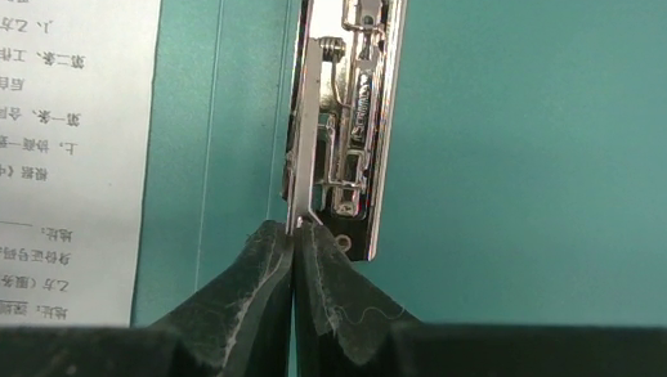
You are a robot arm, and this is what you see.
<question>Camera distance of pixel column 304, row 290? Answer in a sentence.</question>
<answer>The camera is 10.7 cm from pixel column 304, row 290.</answer>
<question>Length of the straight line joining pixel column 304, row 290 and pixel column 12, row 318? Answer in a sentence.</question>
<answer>I get 11.7 cm.</answer>
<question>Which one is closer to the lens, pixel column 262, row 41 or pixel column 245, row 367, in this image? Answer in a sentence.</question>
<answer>That would be pixel column 245, row 367.</answer>
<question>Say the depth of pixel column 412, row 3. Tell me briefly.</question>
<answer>Close to 17.4 cm.</answer>
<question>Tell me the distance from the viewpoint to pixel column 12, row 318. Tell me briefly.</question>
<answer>Depth: 17.1 cm.</answer>
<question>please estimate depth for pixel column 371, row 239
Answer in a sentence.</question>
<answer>I'd say 16.4 cm.</answer>
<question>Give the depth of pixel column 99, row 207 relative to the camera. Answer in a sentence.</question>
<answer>Its depth is about 17.0 cm.</answer>
